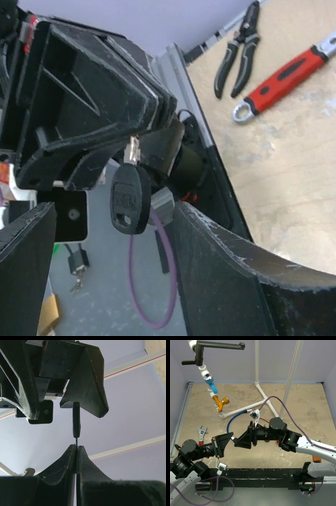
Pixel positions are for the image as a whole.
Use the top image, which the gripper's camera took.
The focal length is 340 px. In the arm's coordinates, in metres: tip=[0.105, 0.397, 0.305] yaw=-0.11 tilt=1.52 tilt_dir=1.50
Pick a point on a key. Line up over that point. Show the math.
Key: pixel (128, 199)
Spot straight below the gripper: (113, 211)
Error right in the image: about 0.012 m
Error up in the image: about -0.001 m
Image right, in the arm's axes = (cos(yaw), sin(yaw)) = (cos(-0.11), sin(-0.11)) = (0.994, -0.110)
Image up, in the arm's axes = (-sin(yaw), cos(yaw)) = (0.110, 0.994)
Move = error right * image right + error up * image up = 0.012 * (0.994, -0.110) + (-0.001) * (0.110, 0.994) = (0.012, -0.002) m
New position = tip + move = (0.105, 0.397) + (0.012, -0.002) = (0.117, 0.395) m
Distance to move = sqrt(0.012^2 + (-0.002)^2) = 0.012 m
Lined up already (within 0.02 m)? 0.012 < 0.02, so yes
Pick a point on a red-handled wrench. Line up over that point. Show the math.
Red-handled wrench: pixel (321, 53)
Spot straight below the gripper: (113, 211)
Error right in the image: about 0.098 m
Error up in the image: about 0.284 m
Image right, in the arm's axes = (cos(yaw), sin(yaw)) = (cos(-0.11), sin(-0.11)) = (0.994, -0.110)
Image up, in the arm's axes = (-sin(yaw), cos(yaw)) = (0.110, 0.994)
Move = error right * image right + error up * image up = 0.098 * (0.994, -0.110) + 0.284 * (0.110, 0.994) = (0.129, 0.272) m
New position = tip + move = (0.105, 0.397) + (0.129, 0.272) = (0.234, 0.669) m
Distance to move = sqrt(0.129^2 + 0.272^2) = 0.301 m
Lined up already (within 0.02 m)? 0.301 >= 0.02, so no
